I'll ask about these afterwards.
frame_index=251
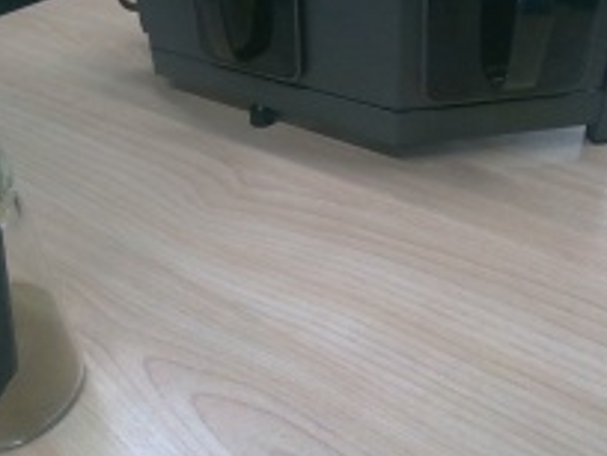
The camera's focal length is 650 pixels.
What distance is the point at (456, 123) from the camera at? 39.5 cm
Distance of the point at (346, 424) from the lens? 25.3 cm
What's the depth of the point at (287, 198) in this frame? 38.8 cm
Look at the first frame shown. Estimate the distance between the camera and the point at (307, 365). 27.9 cm
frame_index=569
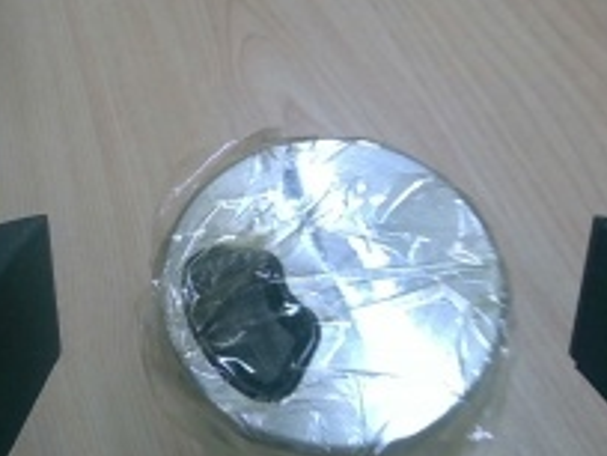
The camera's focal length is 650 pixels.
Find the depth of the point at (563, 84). 30.4 cm
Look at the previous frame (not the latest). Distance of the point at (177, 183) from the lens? 41.0 cm
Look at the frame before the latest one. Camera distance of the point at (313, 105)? 42.9 cm
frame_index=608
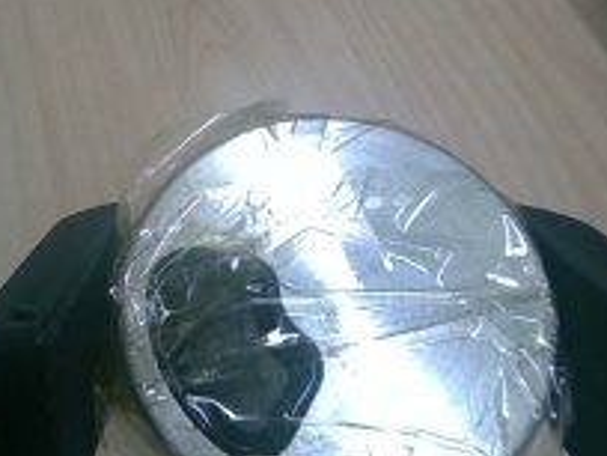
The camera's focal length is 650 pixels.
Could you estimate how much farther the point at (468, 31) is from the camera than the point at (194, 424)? 25.4 cm
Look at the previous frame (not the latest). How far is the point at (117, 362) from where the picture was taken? 23.1 cm
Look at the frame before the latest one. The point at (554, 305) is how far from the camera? 24.5 cm
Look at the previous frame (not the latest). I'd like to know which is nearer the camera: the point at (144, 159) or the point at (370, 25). The point at (144, 159)
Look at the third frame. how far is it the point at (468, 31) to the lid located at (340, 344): 28.5 cm
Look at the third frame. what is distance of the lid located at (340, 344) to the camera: 7.9 cm
